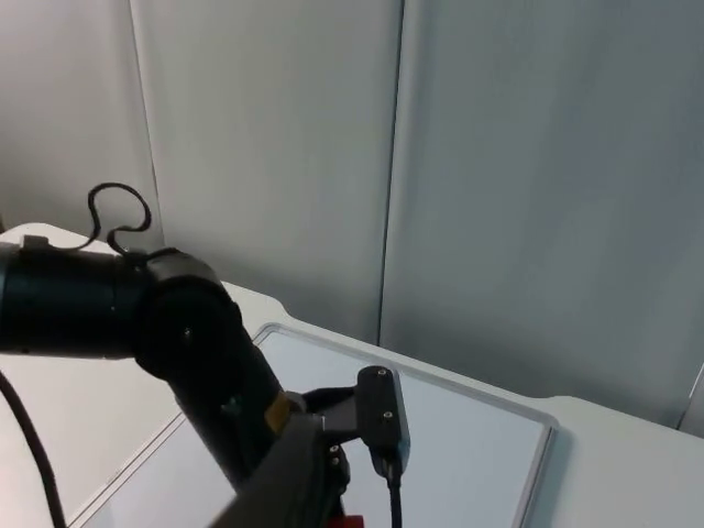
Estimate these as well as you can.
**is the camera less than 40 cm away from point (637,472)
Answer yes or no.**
No

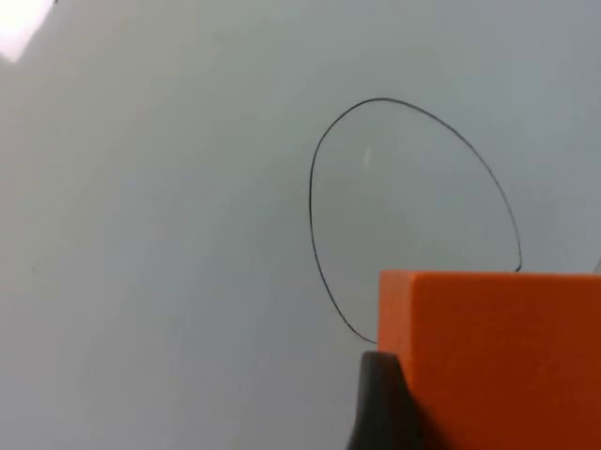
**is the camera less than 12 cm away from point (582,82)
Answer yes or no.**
No

